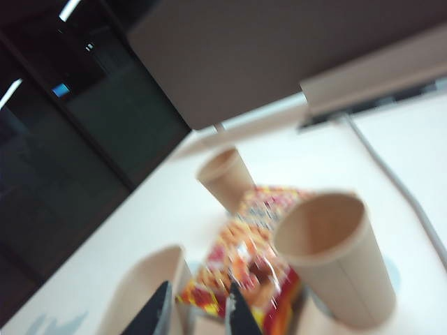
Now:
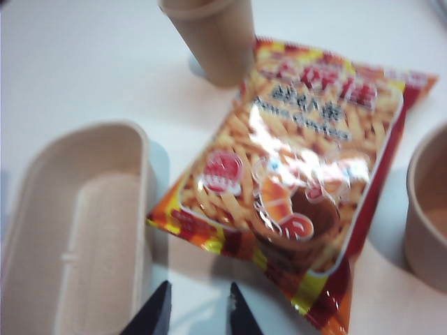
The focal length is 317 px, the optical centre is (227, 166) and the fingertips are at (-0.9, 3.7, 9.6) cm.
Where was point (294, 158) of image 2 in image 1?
[252, 244]
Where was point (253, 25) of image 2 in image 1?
[251, 179]
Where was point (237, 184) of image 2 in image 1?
[222, 263]
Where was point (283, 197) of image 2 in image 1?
[243, 266]
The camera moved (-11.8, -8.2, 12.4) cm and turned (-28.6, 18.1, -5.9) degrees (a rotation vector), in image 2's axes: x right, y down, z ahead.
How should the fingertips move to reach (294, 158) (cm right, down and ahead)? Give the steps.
Same point in image 1: (252, 244)
Lens distortion: small
Without the rotation = (252, 244) rotated by (28.6, -18.1, 5.9) degrees = (148, 78)
Parallax in x = 148 - 294 = -146 px
Pixels from centre = 148 - 227 = -79 px
Depth = (focal length * move right - pixels from centre * move ahead) / parallax = (317 * (-11.8) - (-79) * 12.4) / (-146) = (-3740.6 - (-979.6)) / (-146) = -2761 / (-146) = 18.9 cm
Right of the camera = (x - centre x) * depth / focal length = (294 - 227) * 18.9 / 317 = 4.0 cm
Down from the camera = (y - centre y) * depth / focal length = (158 - 166) * 18.9 / 317 = -0.5 cm
From the fingertips = (right, down, depth) - fingertips = (4.0, -0.5, 18.9) - (-0.9, 3.7, 9.6) = (4.9, -4.2, 9.3) cm
Between the fingers? no
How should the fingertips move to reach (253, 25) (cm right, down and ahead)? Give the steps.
Same point in image 1: (251, 179)
Lens distortion: small
Without the rotation = (251, 179) rotated by (28.6, -18.1, 5.9) degrees = (152, 3)
Parallax in x = 152 - 253 = -101 px
Pixels from centre = 152 - 227 = -75 px
Depth = (focal length * move right - pixels from centre * move ahead) / parallax = (317 * (-11.8) - (-75) * 12.4) / (-101) = (-3740.6 - (-930)) / (-101) = -2810.6 / (-101) = 27.8 cm
Right of the camera = (x - centre x) * depth / focal length = (253 - 227) * 27.8 / 317 = 2.3 cm
Down from the camera = (y - centre y) * depth / focal length = (25 - 166) * 27.8 / 317 = -12.4 cm
From the fingertips = (right, down, depth) - fingertips = (2.3, -12.4, 27.8) - (-0.9, 3.7, 9.6) = (3.2, -16.1, 18.2) cm
Between the fingers? no
